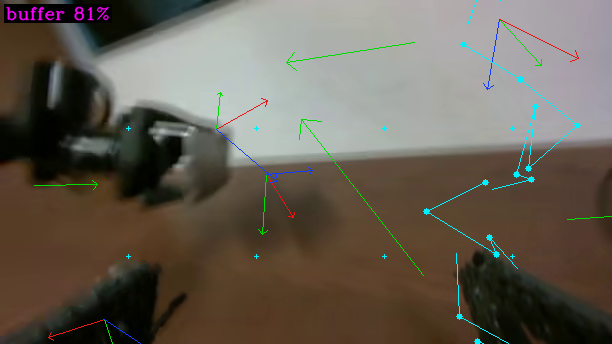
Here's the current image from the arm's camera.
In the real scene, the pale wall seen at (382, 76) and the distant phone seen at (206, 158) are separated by 38.1cm, point to point.
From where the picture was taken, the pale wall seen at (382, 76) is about 58.0cm away.
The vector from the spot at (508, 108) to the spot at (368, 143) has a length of 25.7cm.
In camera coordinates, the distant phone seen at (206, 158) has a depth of 35.3cm.
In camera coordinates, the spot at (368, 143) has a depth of 66.3cm.
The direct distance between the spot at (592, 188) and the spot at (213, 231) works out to 57.8cm.
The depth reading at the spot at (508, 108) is 52.8cm.
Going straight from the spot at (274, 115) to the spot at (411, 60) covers 31.6cm.
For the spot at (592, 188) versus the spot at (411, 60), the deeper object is the spot at (411, 60).
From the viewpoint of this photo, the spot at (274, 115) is 71.8cm away.
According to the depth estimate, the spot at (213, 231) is 57.3cm from the camera.
